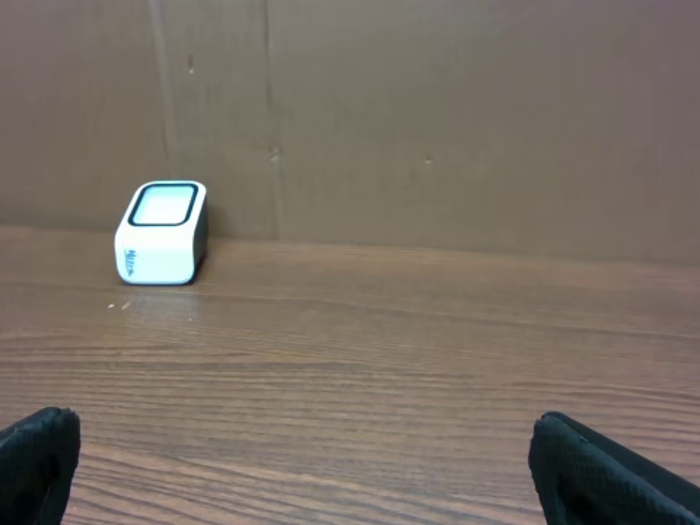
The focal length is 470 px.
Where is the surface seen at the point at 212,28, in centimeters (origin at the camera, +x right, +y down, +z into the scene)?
(-16.3, -27.6, 54.1)

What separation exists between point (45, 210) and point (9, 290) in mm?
222

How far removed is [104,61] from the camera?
0.571m

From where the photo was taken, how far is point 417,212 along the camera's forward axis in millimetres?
604

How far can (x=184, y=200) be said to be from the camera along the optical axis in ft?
1.791

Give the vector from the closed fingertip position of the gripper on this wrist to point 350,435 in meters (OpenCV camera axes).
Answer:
(0.009, 0.087, 0.239)

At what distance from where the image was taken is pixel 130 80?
1.895 feet

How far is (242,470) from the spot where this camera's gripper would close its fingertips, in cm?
23.8

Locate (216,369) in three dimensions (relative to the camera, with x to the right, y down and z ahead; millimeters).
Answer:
(-113, 91, 392)

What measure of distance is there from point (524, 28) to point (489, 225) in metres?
0.219

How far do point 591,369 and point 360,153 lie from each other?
337 mm

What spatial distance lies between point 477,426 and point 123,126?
0.557 meters

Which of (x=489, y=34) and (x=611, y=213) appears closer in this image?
(x=489, y=34)

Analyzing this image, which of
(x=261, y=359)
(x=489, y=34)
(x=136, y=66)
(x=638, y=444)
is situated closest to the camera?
(x=638, y=444)

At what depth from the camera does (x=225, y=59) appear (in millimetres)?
553

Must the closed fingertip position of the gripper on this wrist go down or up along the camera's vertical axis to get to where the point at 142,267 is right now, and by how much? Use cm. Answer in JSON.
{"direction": "up", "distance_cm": 2.9}

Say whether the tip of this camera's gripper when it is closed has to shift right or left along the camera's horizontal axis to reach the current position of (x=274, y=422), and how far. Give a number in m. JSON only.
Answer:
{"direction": "left", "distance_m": 0.046}

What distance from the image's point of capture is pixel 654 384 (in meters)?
0.396

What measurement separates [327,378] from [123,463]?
0.162 metres

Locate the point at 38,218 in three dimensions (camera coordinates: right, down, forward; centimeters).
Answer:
(-48.0, -6.9, 68.3)

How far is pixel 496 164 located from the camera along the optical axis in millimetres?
567

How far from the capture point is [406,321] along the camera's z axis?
46.7 cm

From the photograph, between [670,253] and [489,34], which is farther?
[670,253]

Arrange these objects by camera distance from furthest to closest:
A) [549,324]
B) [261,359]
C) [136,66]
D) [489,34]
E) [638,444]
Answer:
[136,66], [489,34], [549,324], [261,359], [638,444]

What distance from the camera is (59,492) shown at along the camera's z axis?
85 mm

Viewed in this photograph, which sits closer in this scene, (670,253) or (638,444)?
(638,444)

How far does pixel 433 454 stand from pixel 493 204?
1.154ft
